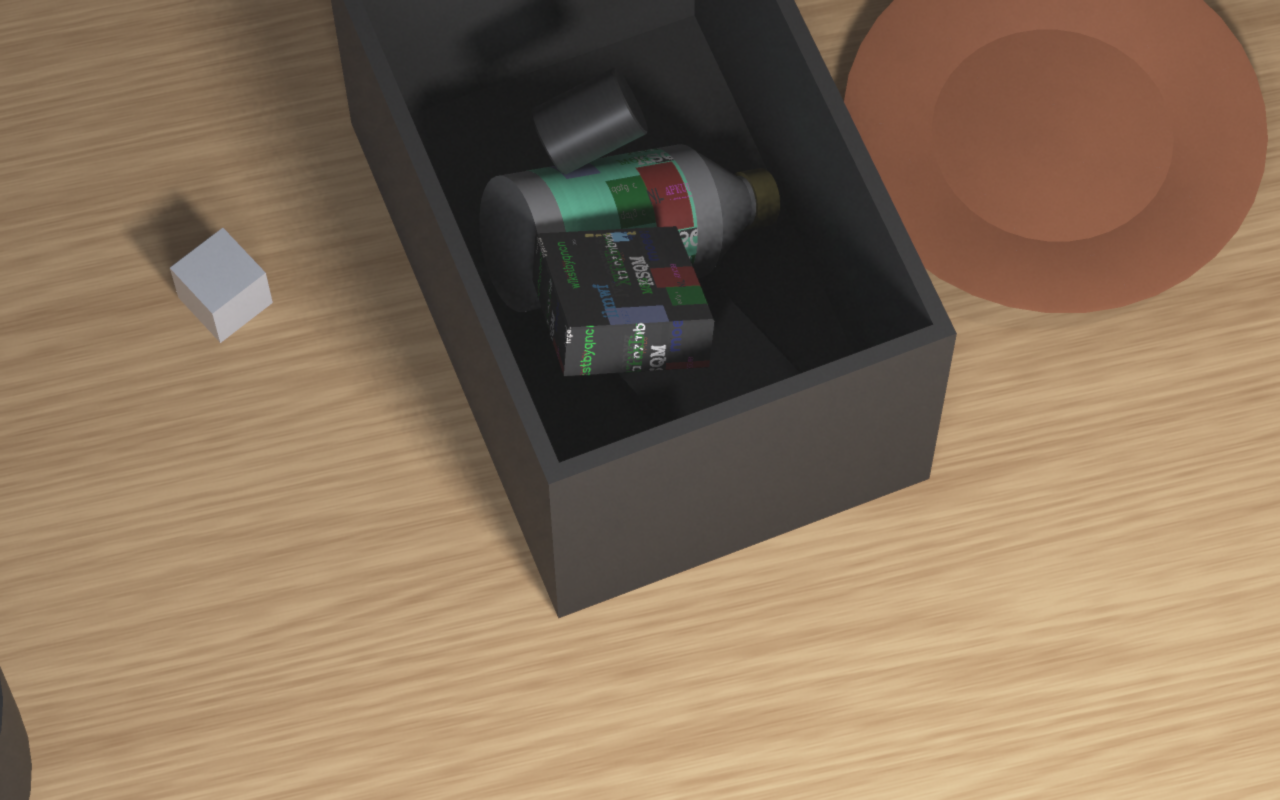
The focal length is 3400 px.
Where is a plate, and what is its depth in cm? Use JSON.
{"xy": [1061, 143], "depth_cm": 178.3}
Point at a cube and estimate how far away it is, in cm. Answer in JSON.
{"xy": [221, 285], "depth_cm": 171.7}
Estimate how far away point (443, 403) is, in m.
1.728
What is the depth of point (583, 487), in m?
1.543
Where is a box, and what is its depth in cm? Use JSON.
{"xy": [622, 301], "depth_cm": 159.7}
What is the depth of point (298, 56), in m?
1.811
